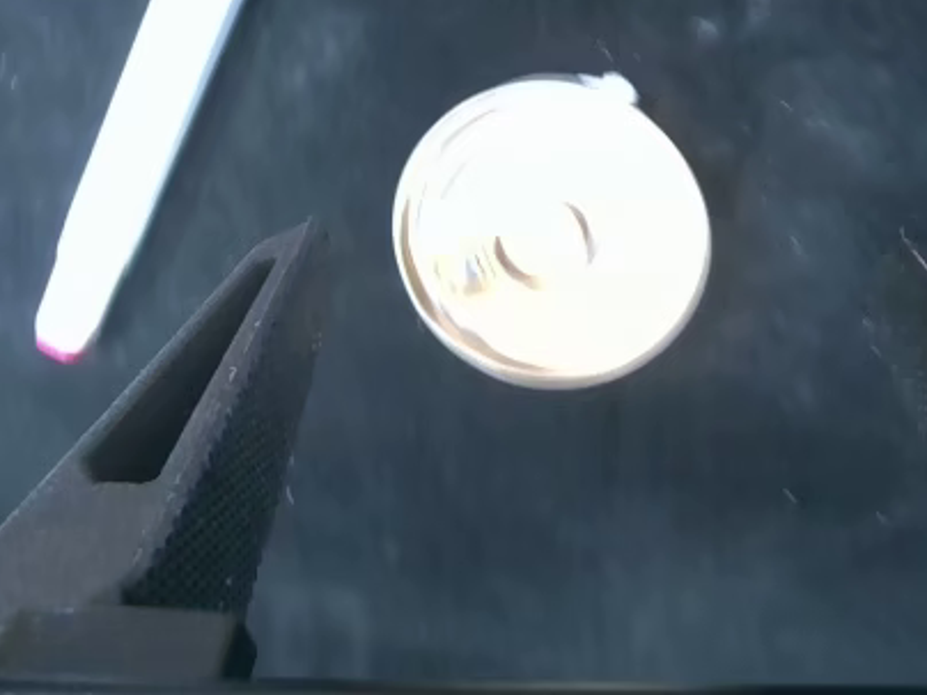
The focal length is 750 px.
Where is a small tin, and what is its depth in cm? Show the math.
Position in the image: (547, 205)
Opposite edges: (481, 95), (620, 374)
Size in the image = √((620 − 481)² + (374 − 95)²) = 312 px
True size ≈ 6.7 cm
Distance from the camera = focal length × true size ÷ size in the image = 750 × 6.7 ÷ 312 = 16.1 cm
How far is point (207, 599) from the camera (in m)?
0.082
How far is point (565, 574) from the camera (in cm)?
23.9
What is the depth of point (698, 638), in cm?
24.6
